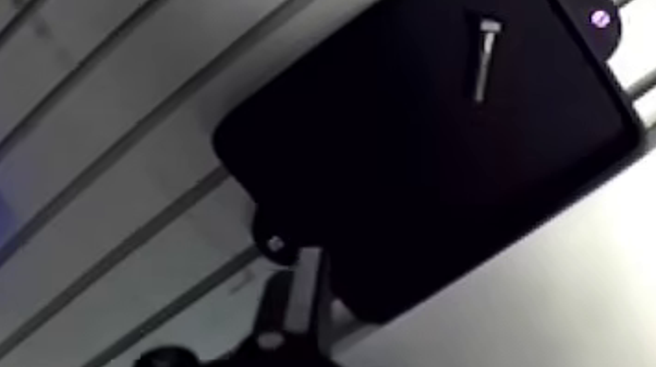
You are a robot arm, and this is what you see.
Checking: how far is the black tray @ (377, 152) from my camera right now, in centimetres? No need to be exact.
Approximately 39 cm
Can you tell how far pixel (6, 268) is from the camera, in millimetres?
Approximately 451 mm
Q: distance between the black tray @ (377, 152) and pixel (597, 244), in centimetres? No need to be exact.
Approximately 14 cm
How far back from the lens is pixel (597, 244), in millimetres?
Approximately 395 mm
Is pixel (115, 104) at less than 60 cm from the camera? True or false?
True
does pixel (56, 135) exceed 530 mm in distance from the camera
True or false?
False
